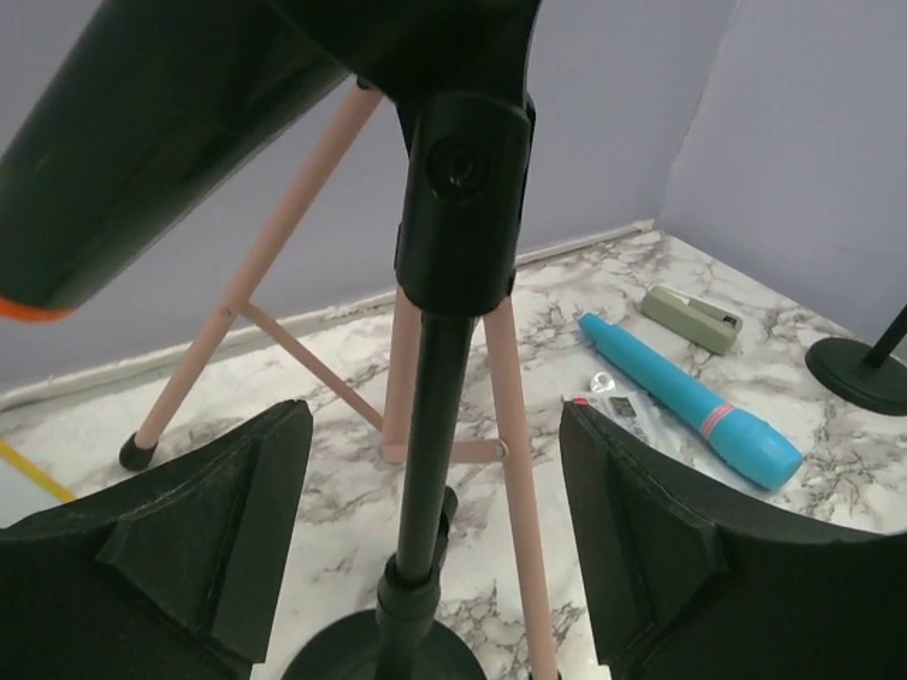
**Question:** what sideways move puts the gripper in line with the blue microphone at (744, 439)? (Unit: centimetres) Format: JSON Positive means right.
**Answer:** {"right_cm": 23.3}

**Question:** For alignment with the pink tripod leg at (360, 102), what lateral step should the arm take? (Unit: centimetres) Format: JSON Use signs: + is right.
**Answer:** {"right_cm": -3.4}

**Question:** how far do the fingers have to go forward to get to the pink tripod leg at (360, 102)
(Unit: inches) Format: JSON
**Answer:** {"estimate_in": 5.7}

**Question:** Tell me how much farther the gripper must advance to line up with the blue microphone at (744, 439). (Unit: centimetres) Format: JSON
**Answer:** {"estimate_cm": 14.2}

